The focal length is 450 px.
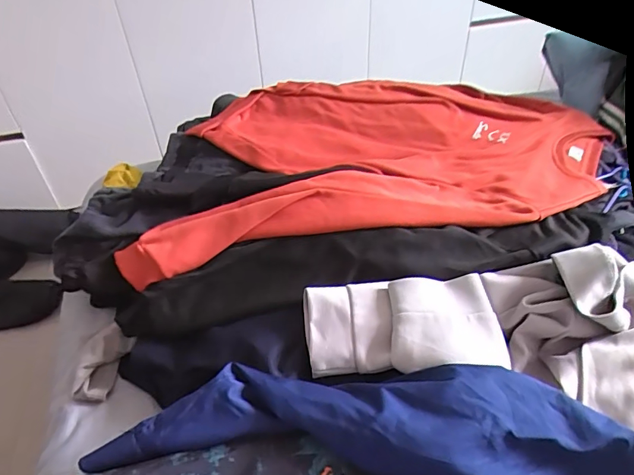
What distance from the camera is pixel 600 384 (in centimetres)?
47.2

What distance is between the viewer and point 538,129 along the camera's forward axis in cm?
83.3

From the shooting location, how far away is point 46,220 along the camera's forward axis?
56.19 inches

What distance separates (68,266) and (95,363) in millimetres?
143

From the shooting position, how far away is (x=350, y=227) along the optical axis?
0.598 m

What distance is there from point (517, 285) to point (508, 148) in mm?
331

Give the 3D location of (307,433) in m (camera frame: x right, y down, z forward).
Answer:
(-0.009, 0.190, 0.439)

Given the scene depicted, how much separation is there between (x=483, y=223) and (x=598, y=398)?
23.9 cm

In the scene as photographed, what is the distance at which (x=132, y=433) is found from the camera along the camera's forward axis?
1.420ft

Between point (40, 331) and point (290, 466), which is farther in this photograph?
point (40, 331)

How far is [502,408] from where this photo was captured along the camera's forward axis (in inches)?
16.77

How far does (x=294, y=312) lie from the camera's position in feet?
1.787

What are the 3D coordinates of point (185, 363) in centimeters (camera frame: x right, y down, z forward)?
(-15.7, 15.0, 54.0)

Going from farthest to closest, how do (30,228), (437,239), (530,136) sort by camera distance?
(30,228), (530,136), (437,239)

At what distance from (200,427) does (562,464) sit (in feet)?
1.146

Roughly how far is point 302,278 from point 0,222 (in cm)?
127.2

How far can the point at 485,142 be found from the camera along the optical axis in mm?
825

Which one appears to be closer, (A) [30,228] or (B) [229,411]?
(B) [229,411]

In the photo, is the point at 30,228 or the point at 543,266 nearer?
the point at 543,266

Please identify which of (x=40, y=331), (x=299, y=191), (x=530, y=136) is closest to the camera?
(x=299, y=191)

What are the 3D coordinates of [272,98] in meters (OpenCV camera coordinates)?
(-0.090, -0.280, 0.911)

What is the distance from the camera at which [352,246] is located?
57.4cm

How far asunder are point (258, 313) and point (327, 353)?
0.375 feet
